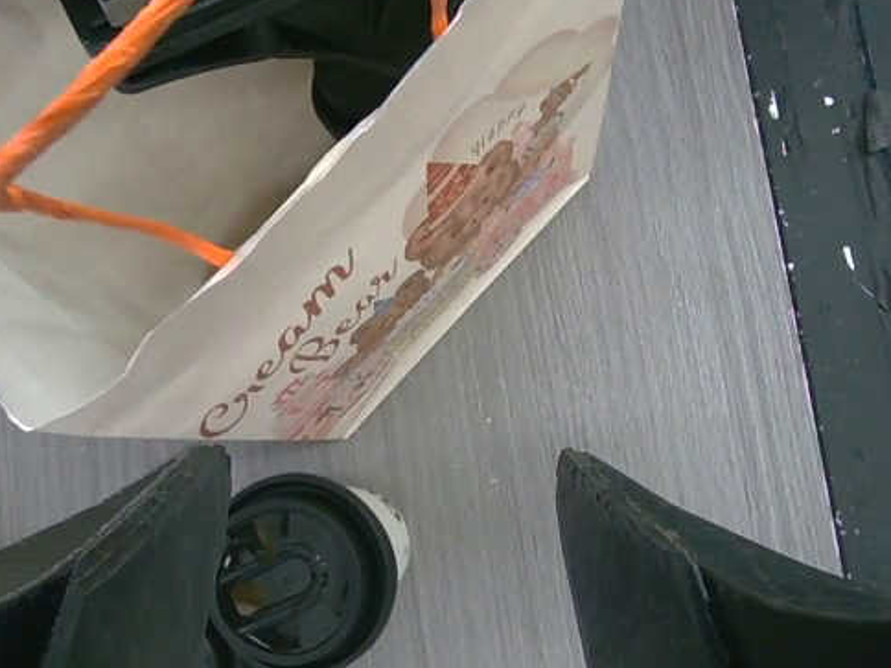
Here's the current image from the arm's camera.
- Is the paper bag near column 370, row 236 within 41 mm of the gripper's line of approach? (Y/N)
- Y
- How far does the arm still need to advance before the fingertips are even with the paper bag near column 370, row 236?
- about 9.9 cm
